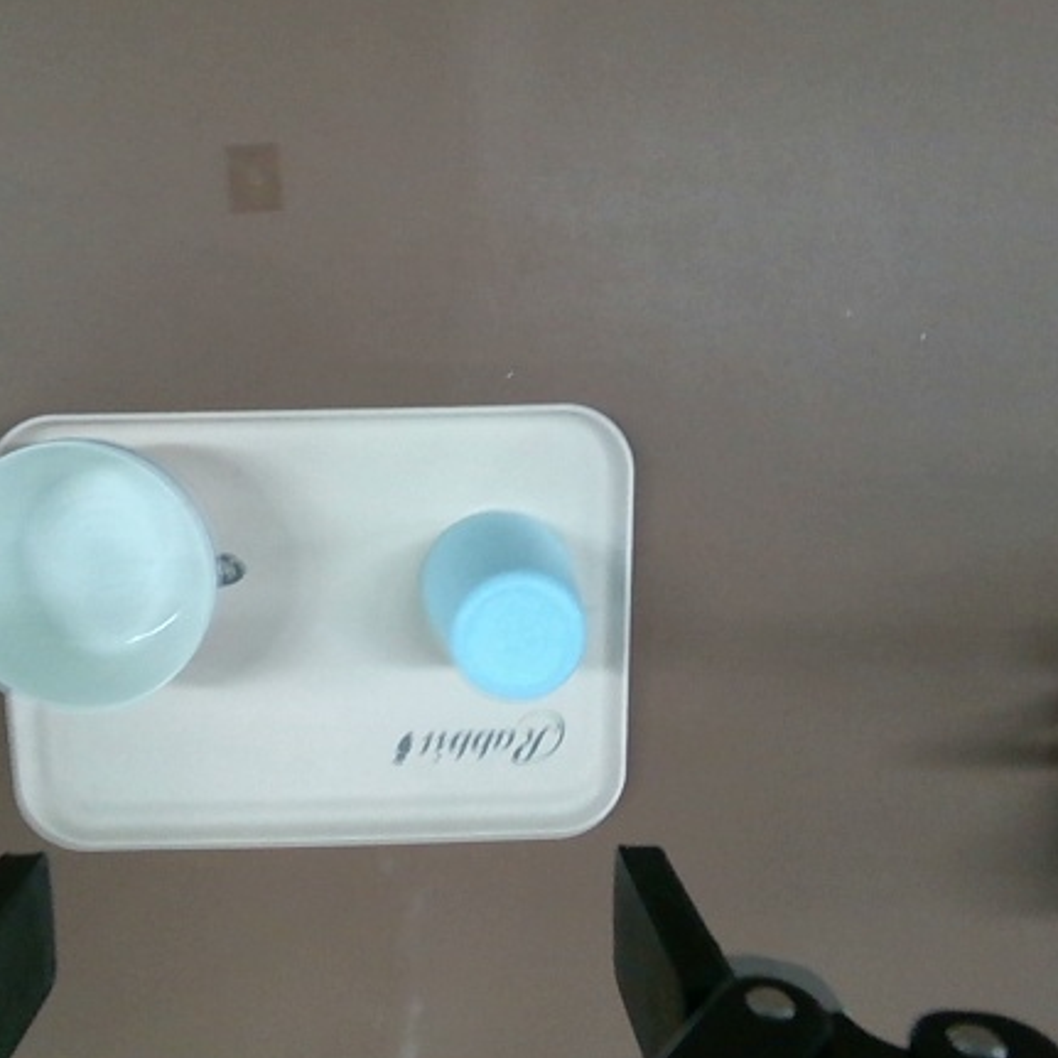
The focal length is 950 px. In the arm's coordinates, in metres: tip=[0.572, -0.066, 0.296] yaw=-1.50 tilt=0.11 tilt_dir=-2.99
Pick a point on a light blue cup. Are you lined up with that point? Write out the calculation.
Light blue cup: pixel (501, 600)
Spot straight below the gripper: (370, 512)
Error right in the image ≈ 0.055 m
Error up in the image ≈ -0.022 m
Image right, in the arm's axes = (cos(yaw), sin(yaw)) = (cos(-1.50), sin(-1.50)) = (0.071, -0.997)
Image up, in the arm's axes = (-sin(yaw), cos(yaw)) = (0.997, 0.071)
Move = error right × image right + error up × image up = 0.055 × (0.071, -0.997) + (-0.022) × (0.997, 0.071) = (-0.018, -0.056) m
Goal = tip + move = (0.572, -0.066) + (-0.018, -0.056) = (0.554, -0.122) m
Length of the move = √((-0.018)² + (-0.056)²) = 0.059 m
Lined up (within 0.02 m)? 0.059 ≥ 0.02, so no
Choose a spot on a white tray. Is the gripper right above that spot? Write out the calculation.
White tray: pixel (322, 722)
Spot straight below the gripper: (370, 512)
Error right in the image ≈ -0.027 m
Error up in the image ≈ -0.107 m
Image right, in the arm's axes = (cos(yaw), sin(yaw)) = (cos(-1.50), sin(-1.50)) = (0.071, -0.997)
Image up, in the arm's axes = (-sin(yaw), cos(yaw)) = (0.997, 0.071)
Move = error right × image right + error up × image up = -0.027 × (0.071, -0.997) + (-0.107) × (0.997, 0.071) = (-0.109, 0.019) m
Goal = tip + move = (0.572, -0.066) + (-0.109, 0.019) = (0.463, -0.047) m
Length of the move = √((-0.109)² + 0.019²) = 0.111 m
Lined up (within 0.02 m)? 0.111 ≥ 0.02, so no
